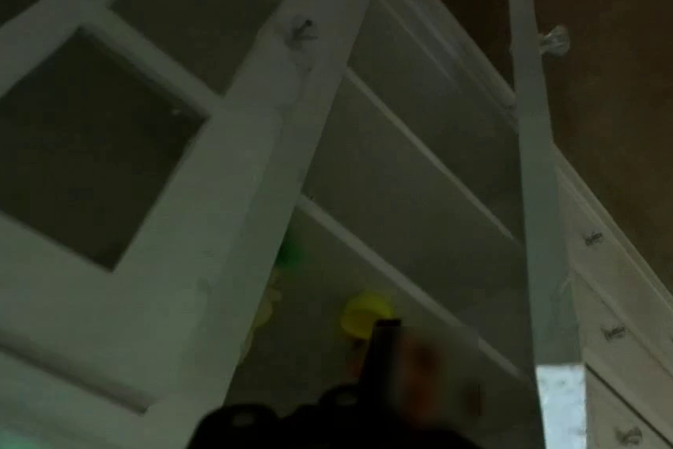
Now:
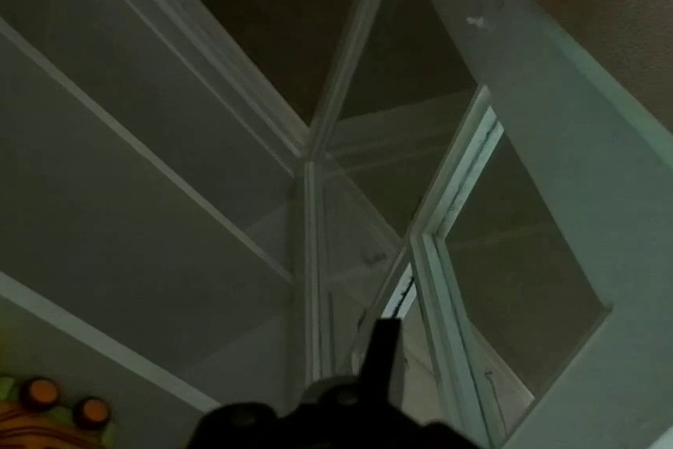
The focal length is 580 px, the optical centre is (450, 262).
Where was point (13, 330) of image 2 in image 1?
[398, 303]
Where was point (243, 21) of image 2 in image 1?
[494, 37]
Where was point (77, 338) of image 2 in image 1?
[432, 309]
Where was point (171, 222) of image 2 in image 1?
[450, 212]
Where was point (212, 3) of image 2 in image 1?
[471, 25]
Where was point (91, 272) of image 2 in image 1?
[390, 246]
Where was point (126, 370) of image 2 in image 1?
[455, 330]
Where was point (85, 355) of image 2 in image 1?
[434, 319]
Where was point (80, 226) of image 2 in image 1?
[388, 215]
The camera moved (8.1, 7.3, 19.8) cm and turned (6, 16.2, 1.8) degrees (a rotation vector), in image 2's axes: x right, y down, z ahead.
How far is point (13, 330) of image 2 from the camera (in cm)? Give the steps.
Match in image 1: (398, 303)
Lens distortion: small
With the camera's turn undone = (398, 303) rotated by (-6, -16.2, -1.8) degrees = (224, 375)
Parallax in x = 224 - 13 = 211 px
Pixels from centre = 224 - 450 = -226 px
Depth = (focal length × move right - pixels from centre × move ahead) / parallax = (580 × 8.1 - (-226) × 19.8) / 211 = (4698 - (-4474.8)) / 211 = 9172.8 / 211 = 43.5 cm
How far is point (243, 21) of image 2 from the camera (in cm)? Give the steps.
Match in image 1: (494, 37)
Lens distortion: small
With the camera's turn undone = (494, 37) rotated by (-6, -16.2, -1.8) degrees = (323, 102)
Parallax in y = 102 - 21 = 81 px
Pixels from centre = 102 - 262 = -160 px
Depth = (focal length × move down - pixels from centre × move ahead) / parallax = (580 × 7.3 - (-160) × 19.8) / 81 = (4234 - (-3168)) / 81 = 7402 / 81 = 91.4 cm
